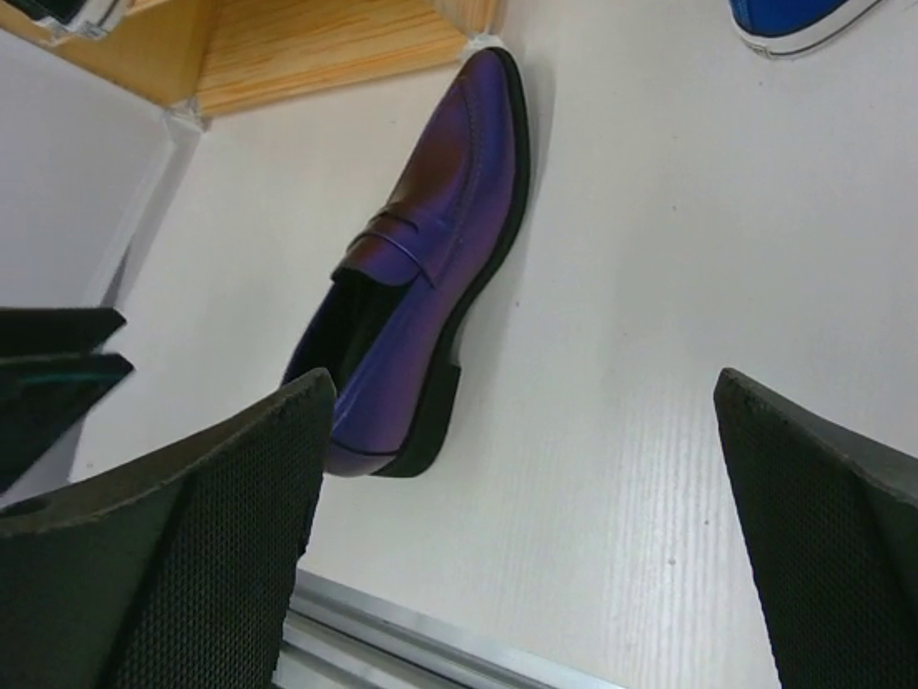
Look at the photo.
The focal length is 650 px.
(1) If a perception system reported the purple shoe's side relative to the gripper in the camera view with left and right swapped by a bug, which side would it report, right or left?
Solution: right
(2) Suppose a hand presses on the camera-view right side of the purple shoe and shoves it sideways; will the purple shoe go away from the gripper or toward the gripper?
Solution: away from the gripper
